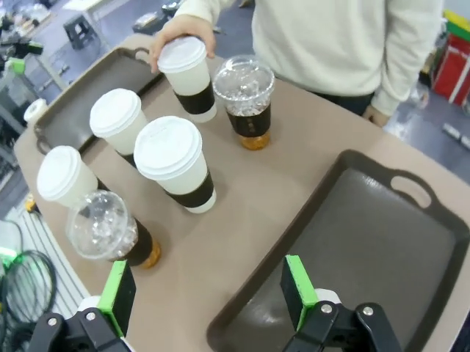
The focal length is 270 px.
Input: Suppose this photo were printed on window glass so it reads correctly from indoors. Seen from indoors, is the white cup seen at (169, 157) to the left or right of the iced cup seen at (244, 81)?
Output: Left.
Input: Suppose wrapping paper unrolled sideways across the frame reached the iced cup seen at (244, 81) first and the white cup seen at (169, 157) second. Which edge, left or right, did it start at?
Output: Right.
Input: Suppose you tipped the photo onto its side so its top edge faced right. Which of the paper cup seen at (181, 60) or the white cup seen at (169, 157) would sit nearer the left edge?
Output: The white cup.
